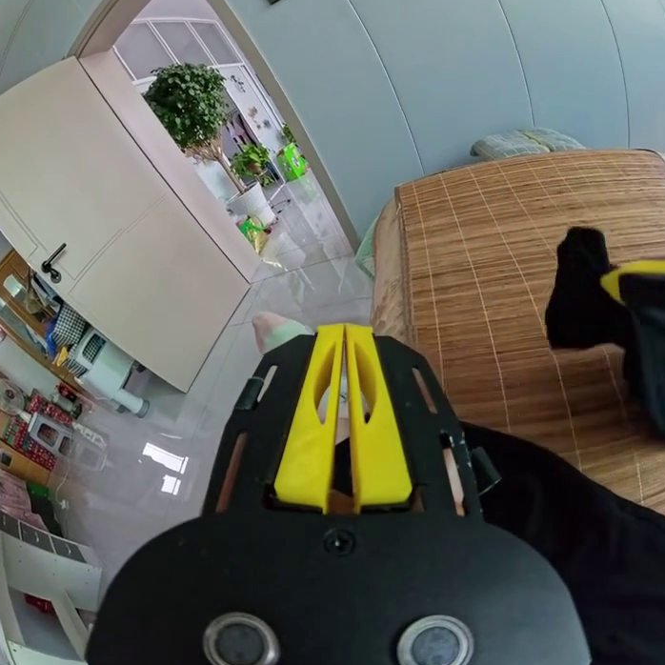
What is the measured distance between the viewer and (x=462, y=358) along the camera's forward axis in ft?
1.289

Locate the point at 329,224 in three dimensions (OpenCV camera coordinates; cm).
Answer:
(-3.6, -102.8, 244.6)

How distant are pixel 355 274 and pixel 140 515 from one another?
7.588ft

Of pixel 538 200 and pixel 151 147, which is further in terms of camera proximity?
pixel 151 147

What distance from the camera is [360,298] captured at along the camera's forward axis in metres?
1.678

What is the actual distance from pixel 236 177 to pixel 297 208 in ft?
2.620

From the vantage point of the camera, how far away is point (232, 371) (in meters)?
1.807

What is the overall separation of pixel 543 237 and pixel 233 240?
2.353 metres

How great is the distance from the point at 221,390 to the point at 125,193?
152.2 centimetres

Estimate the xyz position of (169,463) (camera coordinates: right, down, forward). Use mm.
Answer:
(-1131, 898, 1535)

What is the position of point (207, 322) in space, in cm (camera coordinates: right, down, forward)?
(-100.6, -8.0, 203.3)

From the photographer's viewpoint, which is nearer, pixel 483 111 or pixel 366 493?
pixel 366 493

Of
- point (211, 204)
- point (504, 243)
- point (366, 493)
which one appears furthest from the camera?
point (211, 204)

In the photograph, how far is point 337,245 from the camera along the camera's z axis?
2.165 m

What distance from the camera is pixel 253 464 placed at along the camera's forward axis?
6.7 cm

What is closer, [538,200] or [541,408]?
[541,408]

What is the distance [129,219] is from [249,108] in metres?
2.569

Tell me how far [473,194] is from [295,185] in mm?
3427

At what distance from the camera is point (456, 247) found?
532mm

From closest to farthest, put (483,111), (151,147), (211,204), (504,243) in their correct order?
1. (504,243)
2. (483,111)
3. (151,147)
4. (211,204)

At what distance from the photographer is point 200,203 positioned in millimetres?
1927

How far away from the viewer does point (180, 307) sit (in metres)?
1.827

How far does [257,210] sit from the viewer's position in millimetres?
2670
